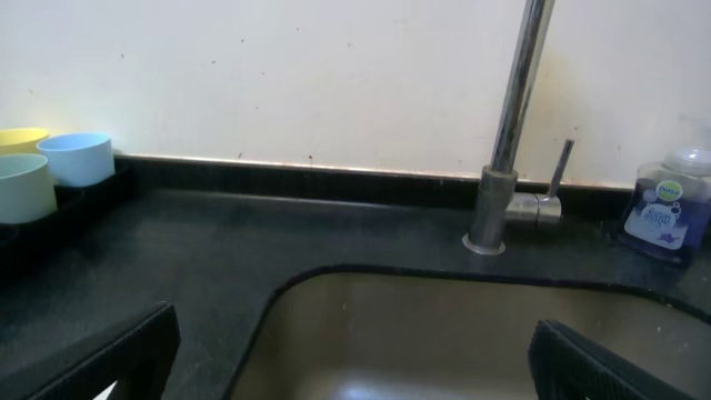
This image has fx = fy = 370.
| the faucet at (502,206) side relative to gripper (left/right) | Right |
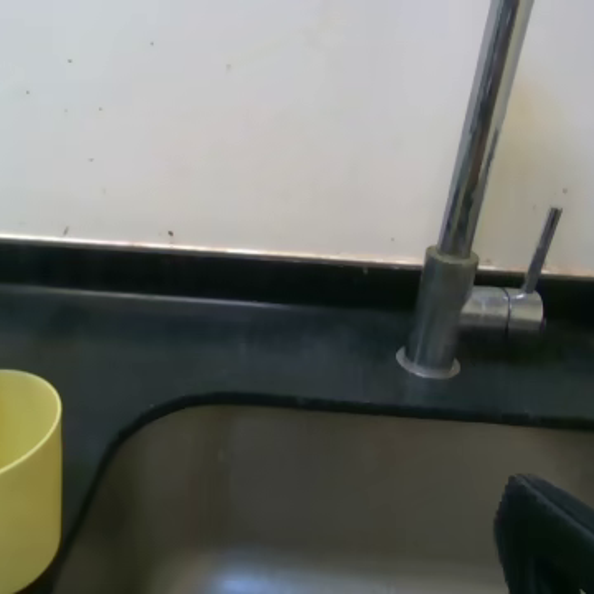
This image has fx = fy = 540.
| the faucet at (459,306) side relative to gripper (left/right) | Right |
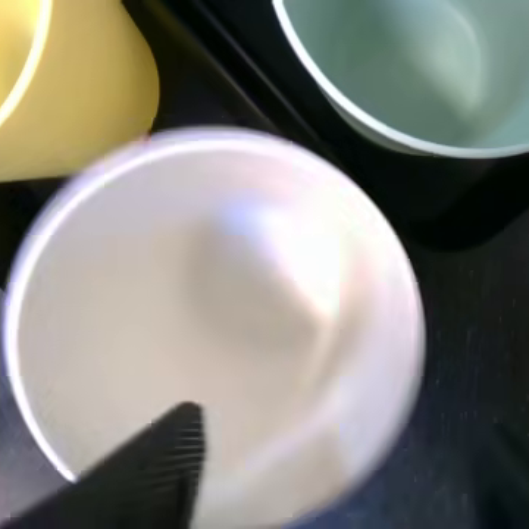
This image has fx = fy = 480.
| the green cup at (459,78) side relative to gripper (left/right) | Right |
